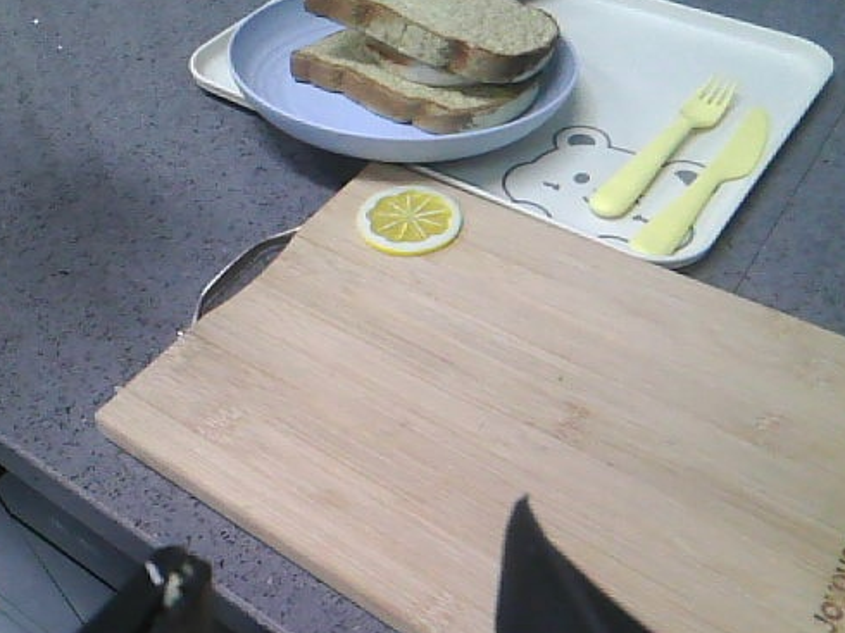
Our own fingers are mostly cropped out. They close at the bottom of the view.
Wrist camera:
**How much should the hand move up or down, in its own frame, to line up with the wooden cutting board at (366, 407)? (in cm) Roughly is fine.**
8 centimetres down

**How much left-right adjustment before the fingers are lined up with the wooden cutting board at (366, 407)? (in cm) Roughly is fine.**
1 centimetre right

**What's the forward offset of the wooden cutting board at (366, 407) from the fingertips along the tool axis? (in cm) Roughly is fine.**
approx. 27 centimetres

